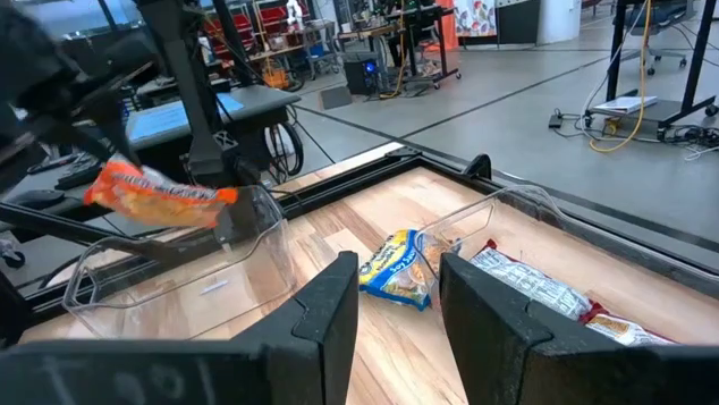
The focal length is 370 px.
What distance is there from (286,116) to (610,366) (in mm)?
1187

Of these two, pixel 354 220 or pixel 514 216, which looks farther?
pixel 354 220

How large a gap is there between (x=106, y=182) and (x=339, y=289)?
0.382 m

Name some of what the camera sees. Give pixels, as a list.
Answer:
- empty clear bin [192, 264]

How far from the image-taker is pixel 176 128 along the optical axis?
0.981m

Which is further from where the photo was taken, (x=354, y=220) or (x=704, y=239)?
(x=704, y=239)

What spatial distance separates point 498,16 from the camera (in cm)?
627.9

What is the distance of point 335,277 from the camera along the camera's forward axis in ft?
0.283

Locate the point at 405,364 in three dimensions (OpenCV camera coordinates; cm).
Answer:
(4.8, 16.8, 37.5)

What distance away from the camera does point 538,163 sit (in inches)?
108.22

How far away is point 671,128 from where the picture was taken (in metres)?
2.630

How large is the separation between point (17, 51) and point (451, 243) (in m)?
0.495

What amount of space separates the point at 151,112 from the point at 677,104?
3.592 metres

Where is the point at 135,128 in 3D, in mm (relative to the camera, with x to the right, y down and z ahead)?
(-676, -223, 1112)

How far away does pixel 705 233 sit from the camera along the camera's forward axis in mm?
1764

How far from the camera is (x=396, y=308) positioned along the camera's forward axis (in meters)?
0.450

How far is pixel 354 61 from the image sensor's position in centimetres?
549.1

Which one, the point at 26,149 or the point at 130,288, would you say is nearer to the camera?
the point at 26,149
